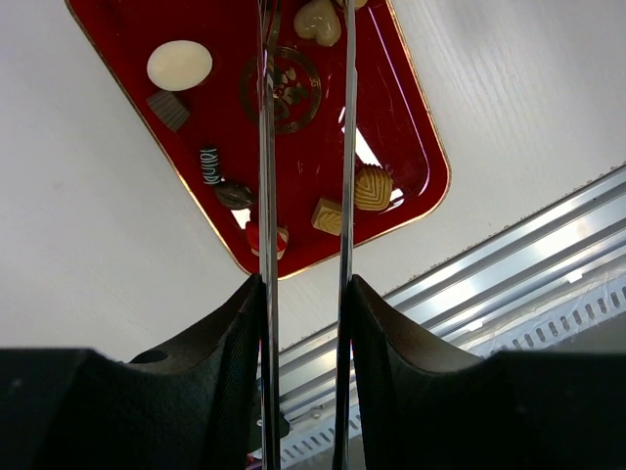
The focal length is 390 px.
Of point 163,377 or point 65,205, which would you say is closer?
point 163,377

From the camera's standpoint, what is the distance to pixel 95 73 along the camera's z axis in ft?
0.819

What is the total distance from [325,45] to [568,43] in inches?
6.21

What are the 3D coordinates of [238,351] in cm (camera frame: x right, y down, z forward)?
(-1.7, 2.6, 8.8)

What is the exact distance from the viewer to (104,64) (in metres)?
0.230

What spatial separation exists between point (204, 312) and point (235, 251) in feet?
0.261

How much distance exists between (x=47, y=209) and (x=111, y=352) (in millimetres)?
141

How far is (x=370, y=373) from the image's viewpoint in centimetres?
9.5

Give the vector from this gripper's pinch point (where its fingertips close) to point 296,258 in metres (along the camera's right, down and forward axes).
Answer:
(-0.010, -0.002, 0.149)

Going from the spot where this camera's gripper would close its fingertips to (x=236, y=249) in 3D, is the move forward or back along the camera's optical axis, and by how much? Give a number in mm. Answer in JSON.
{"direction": "forward", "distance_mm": 136}

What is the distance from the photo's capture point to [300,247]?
300mm

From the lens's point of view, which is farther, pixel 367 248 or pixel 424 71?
pixel 367 248

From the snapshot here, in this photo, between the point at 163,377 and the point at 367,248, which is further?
the point at 367,248

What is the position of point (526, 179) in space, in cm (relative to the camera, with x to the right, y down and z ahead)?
(15.8, -4.3, 28.3)

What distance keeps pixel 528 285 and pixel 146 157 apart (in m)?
0.320

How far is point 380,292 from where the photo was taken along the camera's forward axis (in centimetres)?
32.3

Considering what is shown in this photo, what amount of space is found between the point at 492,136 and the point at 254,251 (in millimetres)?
189

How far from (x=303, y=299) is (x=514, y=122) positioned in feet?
0.680

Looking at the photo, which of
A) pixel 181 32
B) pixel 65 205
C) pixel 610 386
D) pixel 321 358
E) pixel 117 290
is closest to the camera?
pixel 610 386

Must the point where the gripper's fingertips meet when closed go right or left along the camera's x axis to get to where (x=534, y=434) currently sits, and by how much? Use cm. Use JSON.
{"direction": "right", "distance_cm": 2.3}

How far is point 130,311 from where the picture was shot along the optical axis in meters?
0.329

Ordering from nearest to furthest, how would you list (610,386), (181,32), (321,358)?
(610,386)
(181,32)
(321,358)

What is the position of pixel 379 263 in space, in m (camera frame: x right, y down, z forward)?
(0.053, 0.022, 0.312)

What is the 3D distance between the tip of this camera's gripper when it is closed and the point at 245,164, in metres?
0.150

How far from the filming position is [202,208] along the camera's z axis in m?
0.267

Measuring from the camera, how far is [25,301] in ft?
1.061

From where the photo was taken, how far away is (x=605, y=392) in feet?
0.107
